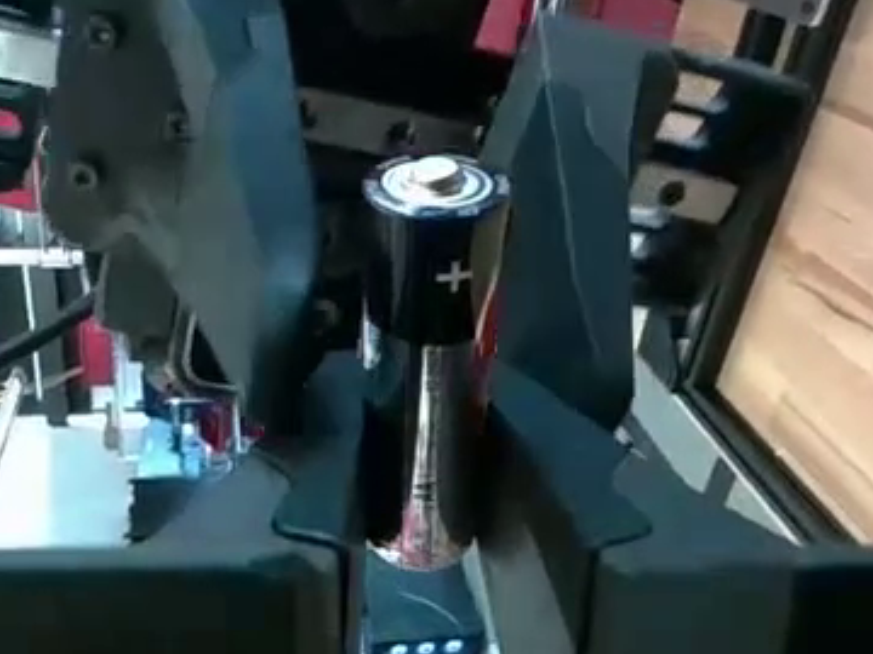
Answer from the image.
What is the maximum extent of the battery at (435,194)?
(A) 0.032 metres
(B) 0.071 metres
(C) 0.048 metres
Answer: (C)
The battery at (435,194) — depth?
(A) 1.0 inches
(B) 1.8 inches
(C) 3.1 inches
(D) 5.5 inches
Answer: (C)
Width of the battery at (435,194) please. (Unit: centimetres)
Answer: 1.3 centimetres
